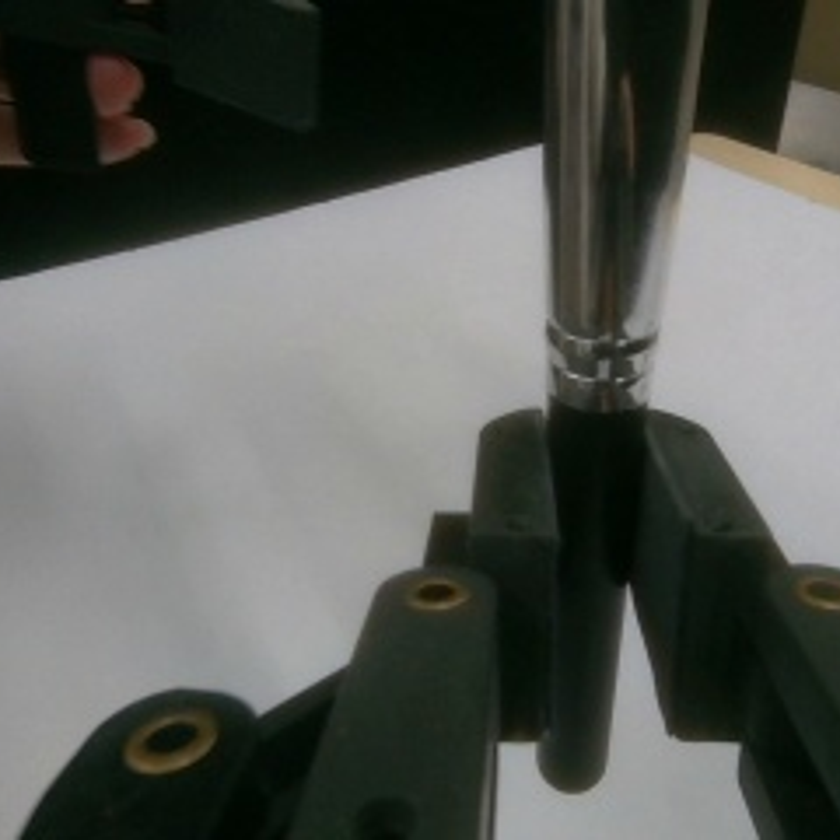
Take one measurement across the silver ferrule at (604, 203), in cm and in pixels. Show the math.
Physical span ≈ 1.0 cm
Endpoints: (551, 201), (673, 207)
Span in the image = √((673 − 551)² + (207 − 201)²) = 122 px
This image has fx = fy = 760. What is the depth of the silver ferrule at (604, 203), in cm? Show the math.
Depth = focal length × physical span / span in the image = 760 × 1.0 / 122 = 6.2 cm
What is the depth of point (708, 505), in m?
0.076
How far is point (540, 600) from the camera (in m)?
0.072
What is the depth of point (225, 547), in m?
0.263
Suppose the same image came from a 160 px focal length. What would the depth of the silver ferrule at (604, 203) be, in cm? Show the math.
Depth = focal length × physical span / span in the image = 160 × 1.0 / 122 = 1.3 cm
